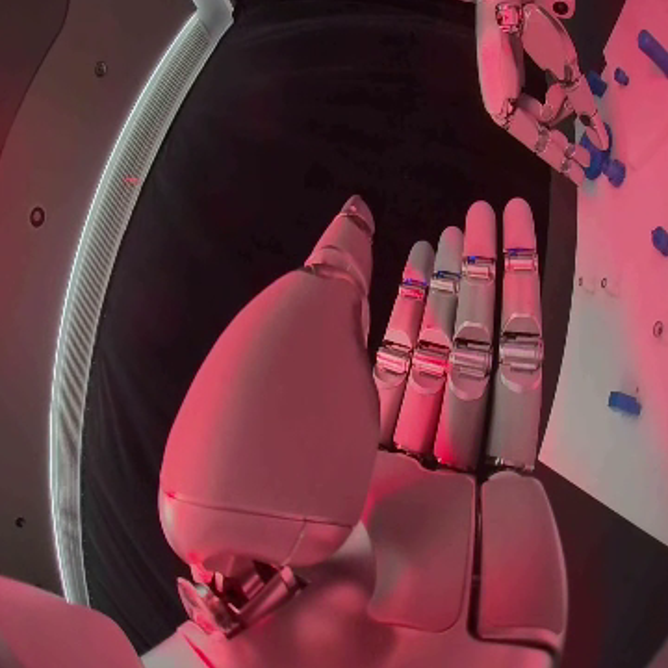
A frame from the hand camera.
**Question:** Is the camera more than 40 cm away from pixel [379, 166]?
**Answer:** yes

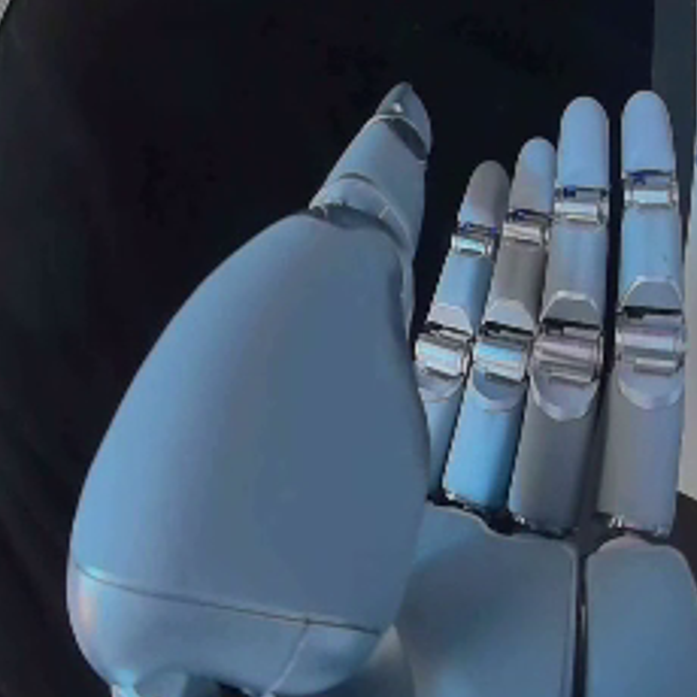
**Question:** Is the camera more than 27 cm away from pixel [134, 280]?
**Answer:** yes

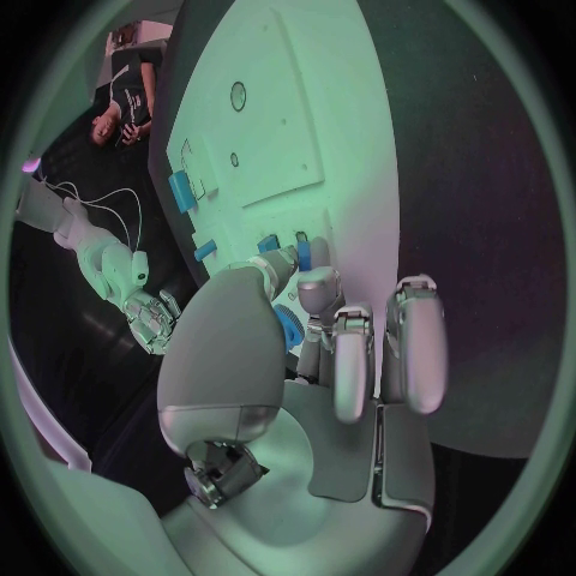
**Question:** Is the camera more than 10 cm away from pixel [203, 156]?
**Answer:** yes

